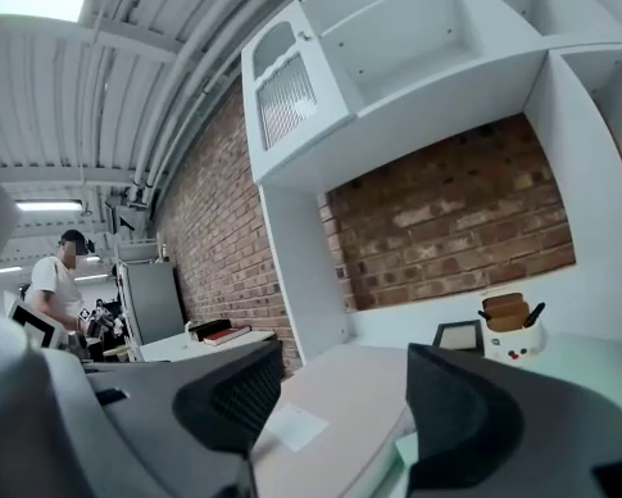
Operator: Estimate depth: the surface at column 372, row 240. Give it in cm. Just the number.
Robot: 63.3
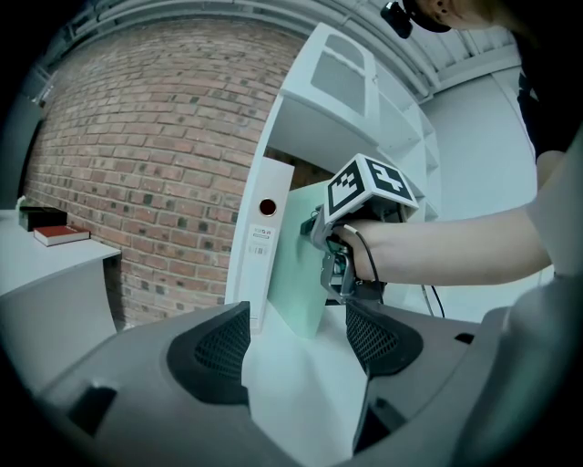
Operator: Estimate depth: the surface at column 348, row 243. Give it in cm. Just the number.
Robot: 15.6
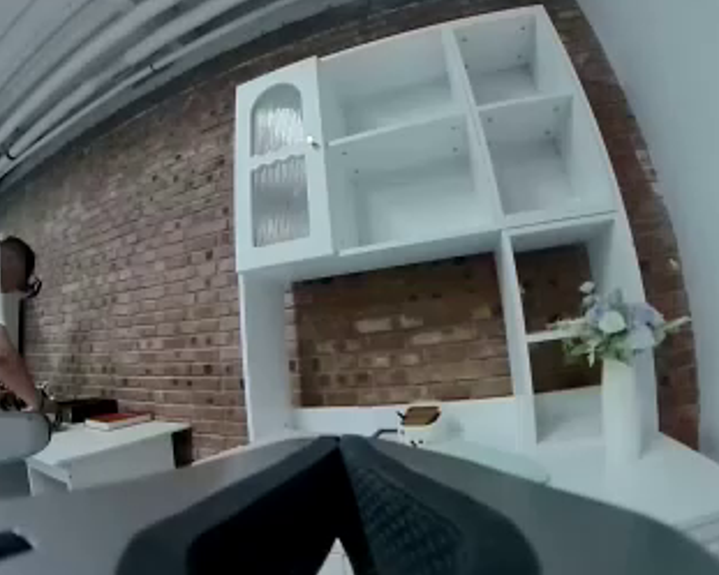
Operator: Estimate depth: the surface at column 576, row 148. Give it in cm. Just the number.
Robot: 82.2
